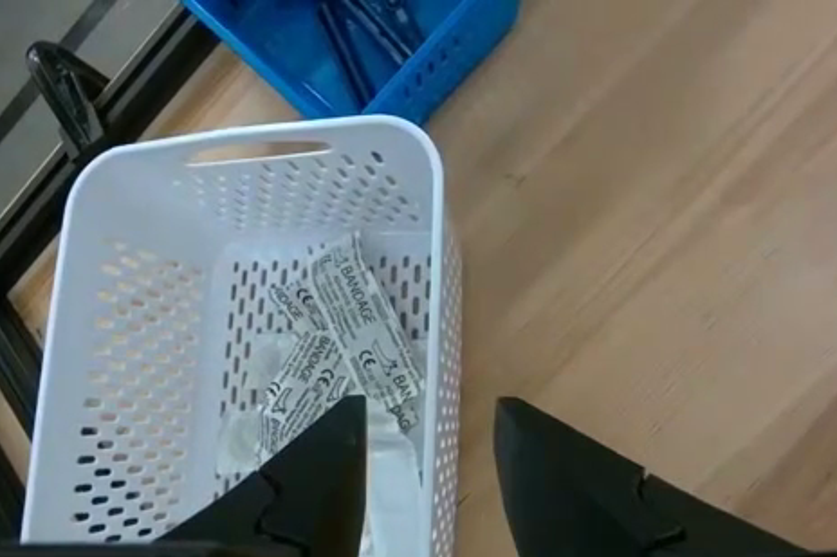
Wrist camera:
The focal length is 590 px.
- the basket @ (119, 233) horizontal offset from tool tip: 5 inches to the left
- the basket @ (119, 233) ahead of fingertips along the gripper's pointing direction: 6 inches
